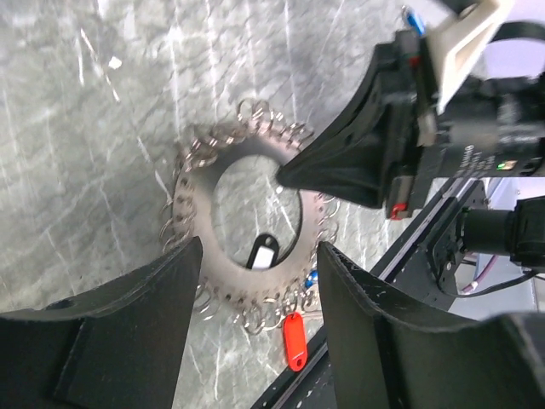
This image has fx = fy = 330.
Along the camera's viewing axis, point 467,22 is 13.9 centimetres out.
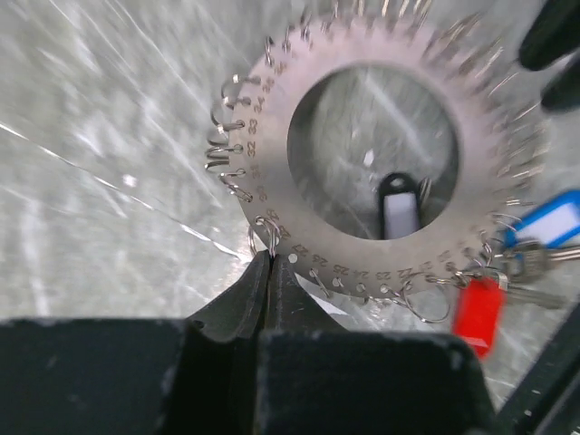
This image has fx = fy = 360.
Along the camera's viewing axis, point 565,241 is 18.4 centimetres out.
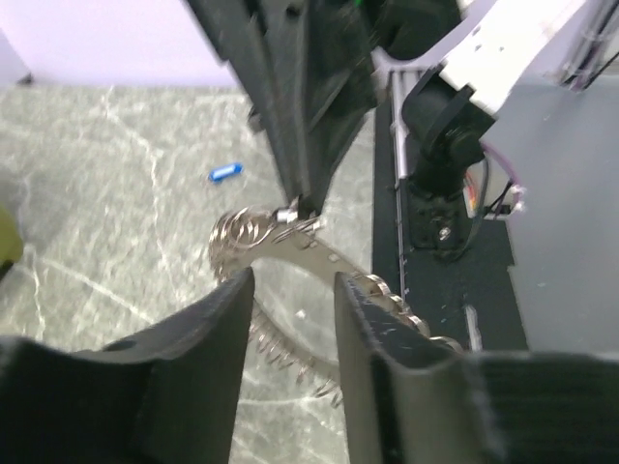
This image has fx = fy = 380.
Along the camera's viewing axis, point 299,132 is 15.1 centimetres out.
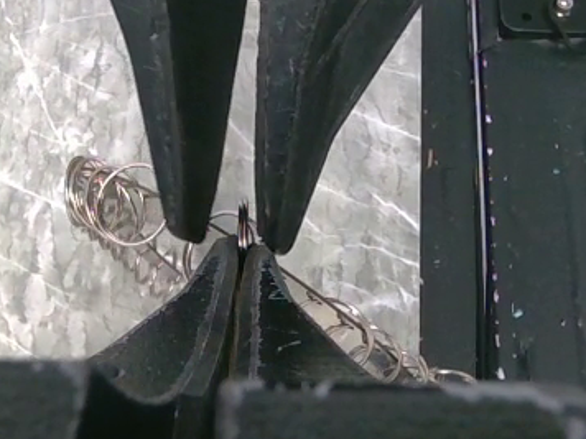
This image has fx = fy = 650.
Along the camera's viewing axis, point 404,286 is 34.3 centimetres out.
